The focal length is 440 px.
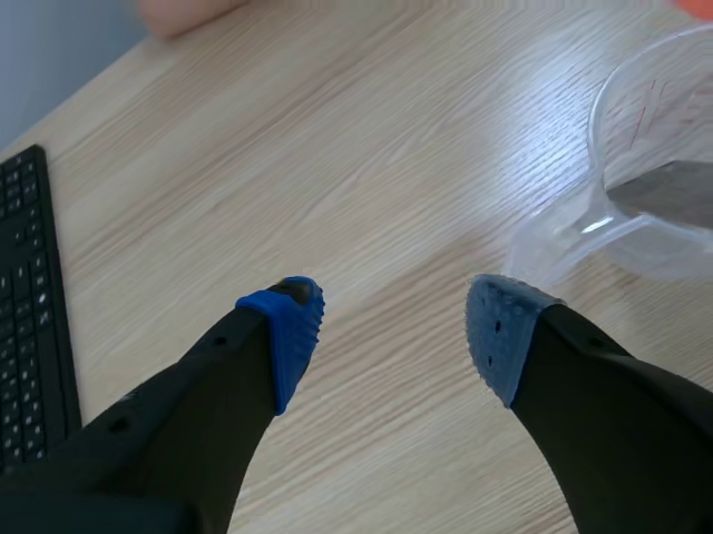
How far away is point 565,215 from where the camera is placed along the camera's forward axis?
25.5cm

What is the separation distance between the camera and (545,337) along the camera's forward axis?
0.11 m

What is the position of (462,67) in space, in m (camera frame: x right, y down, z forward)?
(0.074, -0.150, 0.312)

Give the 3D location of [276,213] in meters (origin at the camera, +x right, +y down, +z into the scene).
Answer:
(-0.062, -0.047, 0.327)

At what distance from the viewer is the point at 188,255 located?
342 millimetres

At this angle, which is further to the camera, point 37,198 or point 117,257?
point 37,198

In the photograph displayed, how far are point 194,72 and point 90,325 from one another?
24.8 cm

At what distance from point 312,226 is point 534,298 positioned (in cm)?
21.5

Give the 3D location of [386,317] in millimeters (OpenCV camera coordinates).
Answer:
(16, 26, 272)

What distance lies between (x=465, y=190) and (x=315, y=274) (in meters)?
0.11

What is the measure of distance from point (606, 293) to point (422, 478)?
0.463 ft

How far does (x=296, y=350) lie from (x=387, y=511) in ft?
0.52

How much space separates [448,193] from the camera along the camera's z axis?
285 millimetres

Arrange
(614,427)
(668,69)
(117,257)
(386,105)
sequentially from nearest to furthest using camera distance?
(614,427) < (668,69) < (386,105) < (117,257)

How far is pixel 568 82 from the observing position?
0.28 m

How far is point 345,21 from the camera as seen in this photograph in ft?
1.20

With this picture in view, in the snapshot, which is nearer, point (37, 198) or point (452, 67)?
point (452, 67)

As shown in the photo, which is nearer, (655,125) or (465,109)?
(655,125)

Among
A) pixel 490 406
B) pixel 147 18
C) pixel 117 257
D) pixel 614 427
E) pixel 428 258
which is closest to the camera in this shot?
pixel 614 427

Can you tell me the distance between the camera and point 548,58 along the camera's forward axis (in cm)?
29.1

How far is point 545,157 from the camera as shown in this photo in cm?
27.0

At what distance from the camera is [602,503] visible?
0.09m

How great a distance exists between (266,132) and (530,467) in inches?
11.84
